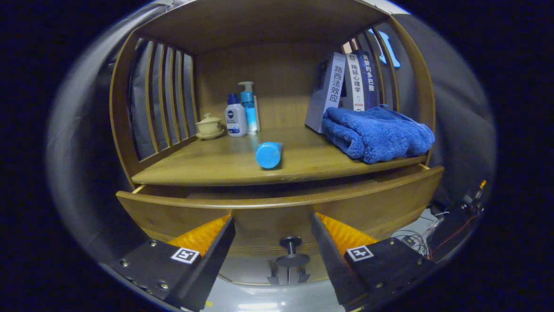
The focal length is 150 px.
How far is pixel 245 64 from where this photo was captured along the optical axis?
1.377 ft

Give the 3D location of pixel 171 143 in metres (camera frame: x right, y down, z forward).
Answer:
(-0.266, -0.039, 0.324)

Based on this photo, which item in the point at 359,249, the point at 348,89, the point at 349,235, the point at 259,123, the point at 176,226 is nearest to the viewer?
the point at 359,249

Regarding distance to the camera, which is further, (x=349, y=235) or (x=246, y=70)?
(x=246, y=70)

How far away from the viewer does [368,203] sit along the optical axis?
0.14m

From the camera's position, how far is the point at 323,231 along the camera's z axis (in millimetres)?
101

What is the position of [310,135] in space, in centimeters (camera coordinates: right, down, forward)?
(7.9, -5.7, 35.9)

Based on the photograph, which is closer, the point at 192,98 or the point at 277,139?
the point at 277,139

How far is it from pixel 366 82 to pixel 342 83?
0.07 meters

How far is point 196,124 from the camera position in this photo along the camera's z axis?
1.288ft

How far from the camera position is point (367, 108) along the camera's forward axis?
1.033ft

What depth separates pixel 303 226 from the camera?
13.9 centimetres

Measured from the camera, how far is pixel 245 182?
180 millimetres

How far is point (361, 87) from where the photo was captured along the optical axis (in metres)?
0.30

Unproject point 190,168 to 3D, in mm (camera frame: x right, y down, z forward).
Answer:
(-137, 23, 216)

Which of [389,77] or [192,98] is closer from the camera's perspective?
[389,77]

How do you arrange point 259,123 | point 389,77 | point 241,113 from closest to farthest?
point 389,77 < point 241,113 < point 259,123

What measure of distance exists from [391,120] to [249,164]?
0.23 metres

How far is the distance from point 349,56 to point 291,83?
22.1 centimetres

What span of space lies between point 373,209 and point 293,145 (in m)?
0.19

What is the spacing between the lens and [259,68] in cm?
42.7

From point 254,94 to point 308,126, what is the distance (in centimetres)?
20.7

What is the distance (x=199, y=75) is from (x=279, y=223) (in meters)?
0.56
